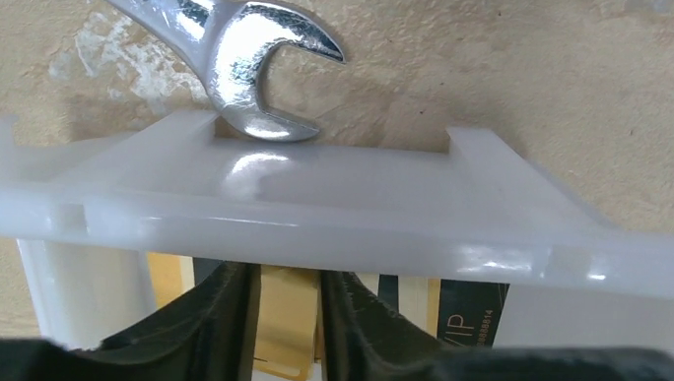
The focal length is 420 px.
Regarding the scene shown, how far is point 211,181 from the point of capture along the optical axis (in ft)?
0.34

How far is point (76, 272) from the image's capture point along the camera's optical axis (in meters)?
0.13

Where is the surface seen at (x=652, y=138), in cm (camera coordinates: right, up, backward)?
(10.5, 1.7, -14.6)

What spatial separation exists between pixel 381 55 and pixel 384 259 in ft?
0.28

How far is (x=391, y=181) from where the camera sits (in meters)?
0.12

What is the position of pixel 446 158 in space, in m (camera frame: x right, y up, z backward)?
(0.036, 0.011, -0.143)

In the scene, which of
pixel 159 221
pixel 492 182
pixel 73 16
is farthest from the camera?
pixel 73 16

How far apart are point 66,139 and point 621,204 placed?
8.01 inches

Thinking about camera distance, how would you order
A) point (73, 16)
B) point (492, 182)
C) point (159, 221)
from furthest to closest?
point (73, 16) → point (492, 182) → point (159, 221)

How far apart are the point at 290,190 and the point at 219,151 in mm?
39

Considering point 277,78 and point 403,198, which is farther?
point 277,78

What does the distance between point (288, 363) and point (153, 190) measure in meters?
0.10

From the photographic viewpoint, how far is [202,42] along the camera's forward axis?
0.13 meters

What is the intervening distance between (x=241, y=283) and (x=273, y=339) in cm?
5.4

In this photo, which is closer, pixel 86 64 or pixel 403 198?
pixel 403 198

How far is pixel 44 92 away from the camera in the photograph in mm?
144

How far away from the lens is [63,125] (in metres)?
0.15

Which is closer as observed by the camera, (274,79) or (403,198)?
(403,198)

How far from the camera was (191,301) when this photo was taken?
92 millimetres

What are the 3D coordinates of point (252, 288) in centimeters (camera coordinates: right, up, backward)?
(-2.3, -2.6, -11.3)

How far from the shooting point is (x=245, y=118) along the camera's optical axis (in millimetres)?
140

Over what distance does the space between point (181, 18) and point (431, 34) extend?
7.8cm

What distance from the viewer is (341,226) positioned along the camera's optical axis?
0.242 feet
